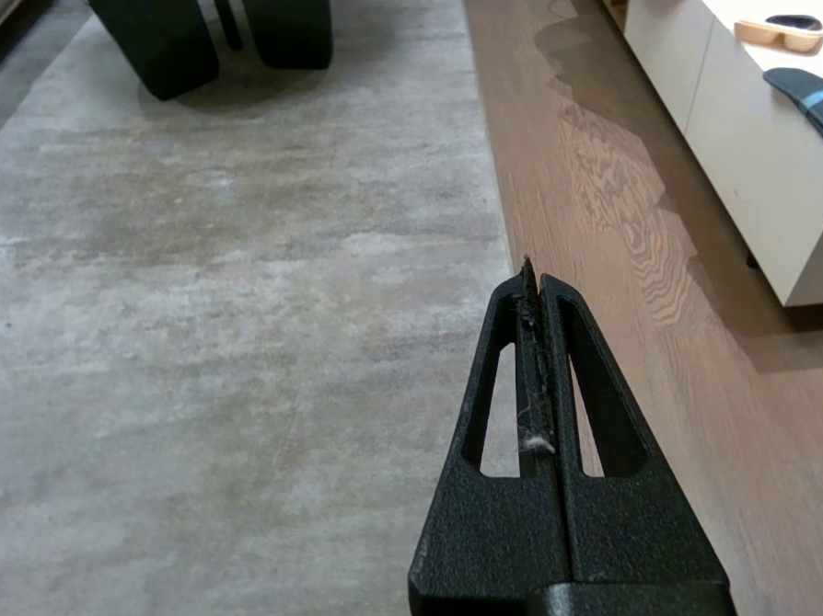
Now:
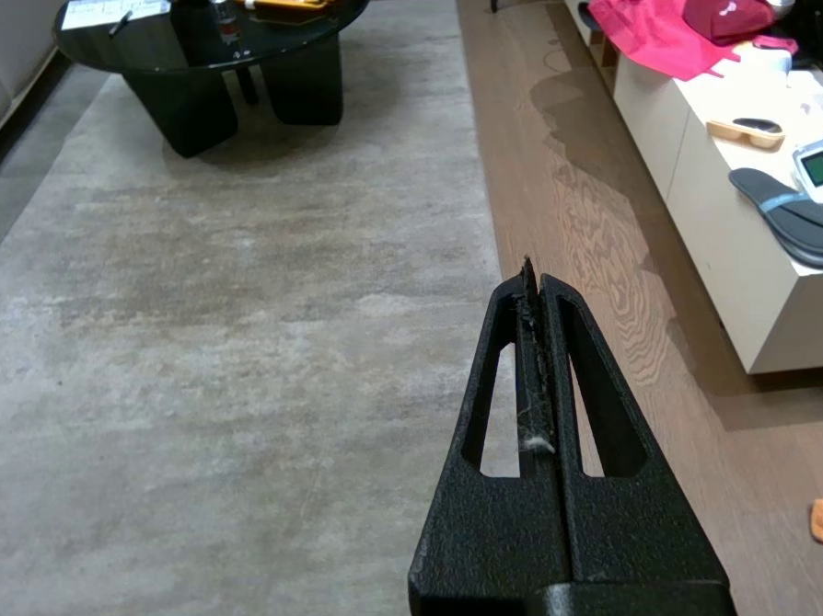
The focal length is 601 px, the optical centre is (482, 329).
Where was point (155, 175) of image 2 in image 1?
[128, 117]
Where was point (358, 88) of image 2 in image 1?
[349, 34]
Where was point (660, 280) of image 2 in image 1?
[679, 219]
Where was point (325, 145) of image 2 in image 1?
[313, 88]
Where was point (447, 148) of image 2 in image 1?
[445, 90]
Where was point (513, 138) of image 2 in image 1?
[515, 80]
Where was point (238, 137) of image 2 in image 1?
[220, 81]
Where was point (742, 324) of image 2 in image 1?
[777, 249]
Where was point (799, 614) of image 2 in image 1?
out of view
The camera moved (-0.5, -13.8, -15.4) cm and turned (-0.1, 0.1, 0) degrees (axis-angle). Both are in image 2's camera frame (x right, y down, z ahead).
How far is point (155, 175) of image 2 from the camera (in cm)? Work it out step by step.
Same point in image 1: (128, 117)
Lens distortion: small
Without the rotation = (128, 117) rotated by (0.1, -0.1, 0) degrees = (126, 116)
Parallax in y = 116 − 175 = -59 px
Pixels from centre = 116 − 329 = -213 px
Depth = (focal length × move down − pixels from centre × move ahead) ÷ parallax = (601 × (-13.8) − (-213) × (-15.4)) ÷ (-59) = (-8293.8 − 3280.2) ÷ (-59) = -11574 ÷ (-59) = 196.2 cm
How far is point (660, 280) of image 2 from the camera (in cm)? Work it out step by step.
Same point in image 1: (679, 219)
Lens distortion: small
Without the rotation = (679, 219) rotated by (0.1, -0.1, 0) degrees = (678, 218)
Parallax in y = 218 − 280 = -62 px
Pixels from centre = 218 − 329 = -111 px
Depth = (focal length × move down − pixels from centre × move ahead) ÷ parallax = (601 × (-13.8) − (-111) × (-15.4)) ÷ (-62) = (-8293.8 − 1709.4) ÷ (-62) = -10003.2 ÷ (-62) = 161.3 cm
